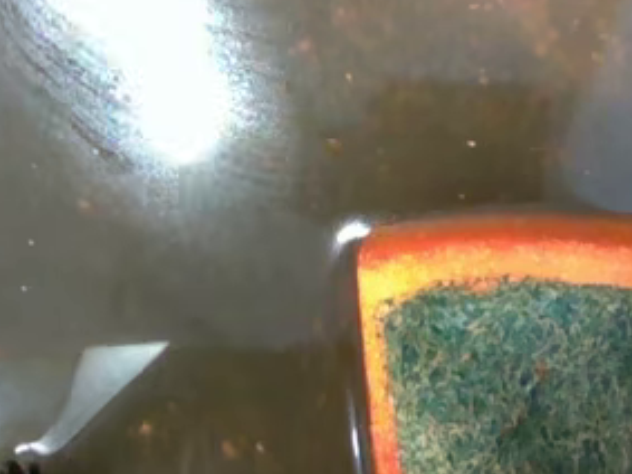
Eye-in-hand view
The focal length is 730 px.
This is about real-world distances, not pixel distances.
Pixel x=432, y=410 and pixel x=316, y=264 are 3.0 cm apart.
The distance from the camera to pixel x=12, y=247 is 10.2 cm.
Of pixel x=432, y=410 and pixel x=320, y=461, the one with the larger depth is pixel x=320, y=461.
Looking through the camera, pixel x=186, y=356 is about 10.0 cm away.
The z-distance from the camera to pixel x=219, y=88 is 9.6 cm.
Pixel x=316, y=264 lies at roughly 9.7 cm from the camera.
